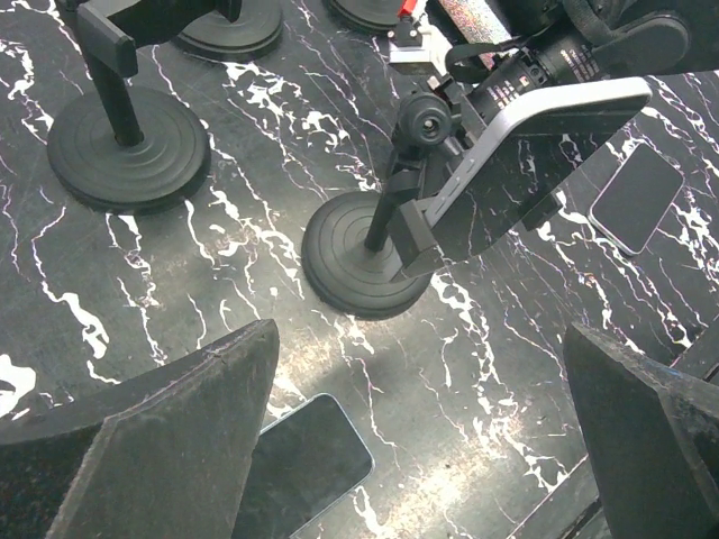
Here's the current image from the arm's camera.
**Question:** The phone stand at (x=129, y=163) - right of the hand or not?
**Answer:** No.

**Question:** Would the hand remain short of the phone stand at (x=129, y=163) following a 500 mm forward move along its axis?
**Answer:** No.

